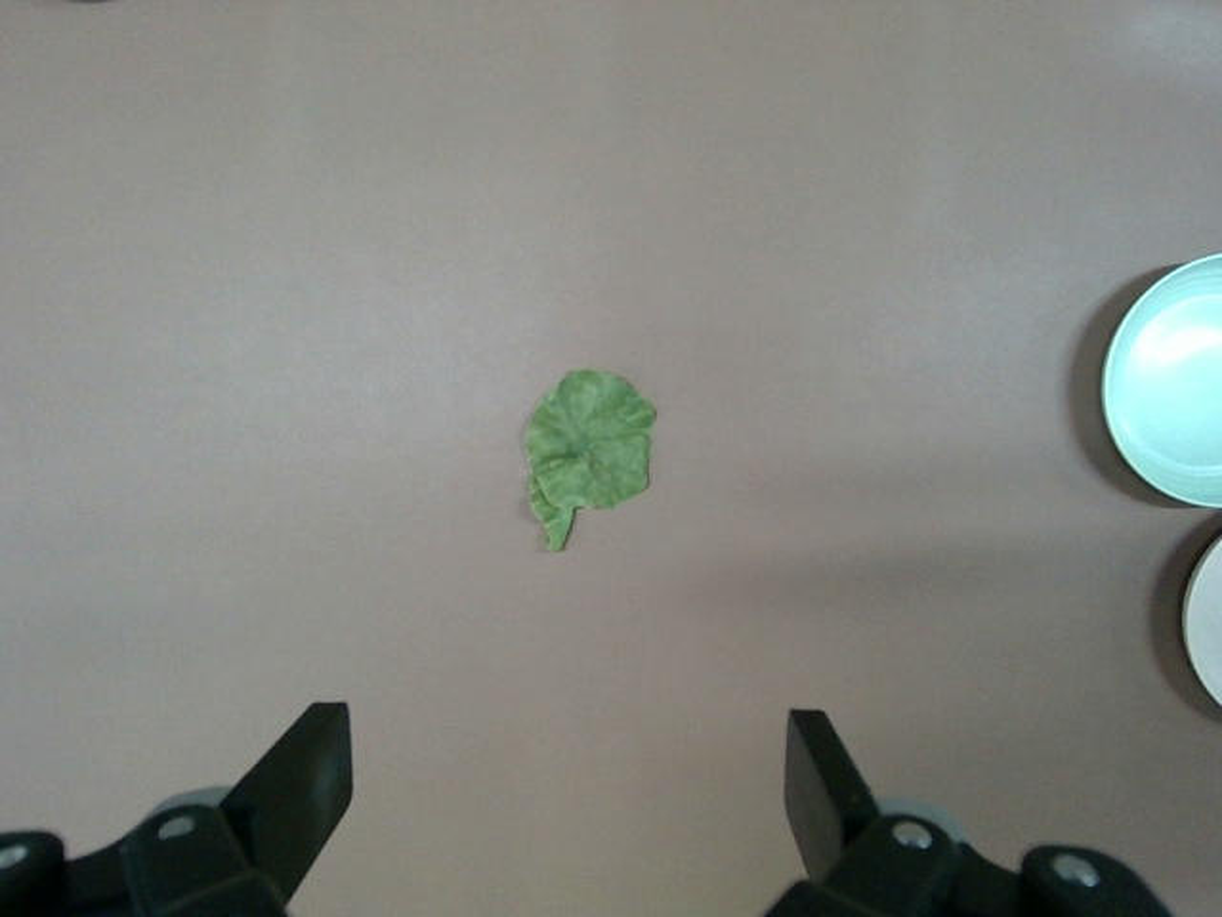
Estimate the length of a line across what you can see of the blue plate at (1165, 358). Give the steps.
Actual span ≈ 16.5 cm
Edges: (1161, 279), (1161, 490)
Span in the image = 490 − 279 = 211 px
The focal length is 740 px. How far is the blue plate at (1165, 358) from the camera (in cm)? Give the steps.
Distance = focal length × actual span / span in the image = 740 × 16.5 / 211 = 57.9 cm
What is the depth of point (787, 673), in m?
0.621
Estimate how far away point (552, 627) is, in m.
0.622
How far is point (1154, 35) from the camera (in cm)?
57.7
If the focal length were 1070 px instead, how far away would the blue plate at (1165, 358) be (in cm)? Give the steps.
Distance = focal length × actual span / span in the image = 1070 × 16.5 / 211 = 83.7 cm
